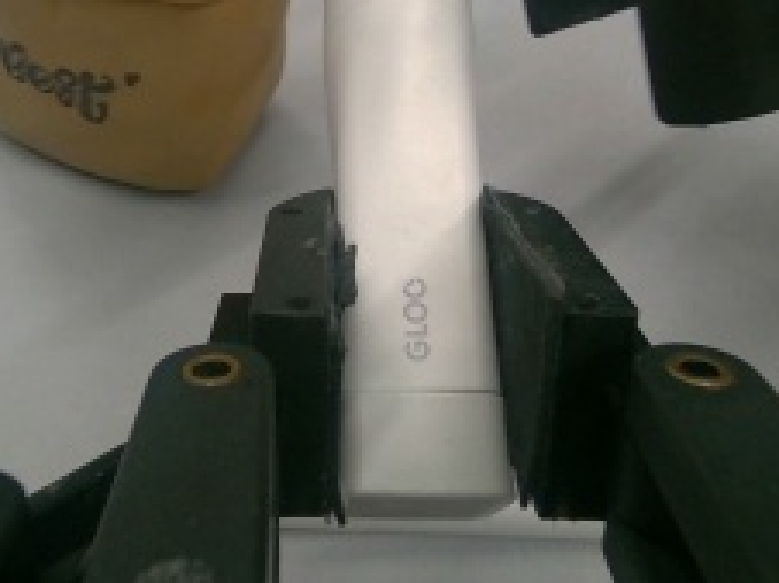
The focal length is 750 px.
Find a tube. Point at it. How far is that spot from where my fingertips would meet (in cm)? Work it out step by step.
Where the fingertips would meet: pixel (397, 258), depth ≈ 11.2 cm
Tube: pixel (411, 219), depth ≈ 8.8 cm
Forward = object depth − fingertip depth = 8.8 − 11.2 = -2.4 cm
Right of the fingertips ≈ 0.0 cm
Down from the fingertips ≈ -0.5 cm
Total distance = √(forward² + right² + down²) = √((-2.4)² + 0.0² + (-0.5)²) = 2.5 cm
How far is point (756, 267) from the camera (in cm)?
21.6
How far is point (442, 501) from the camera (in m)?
0.079
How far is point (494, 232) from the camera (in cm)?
8.8
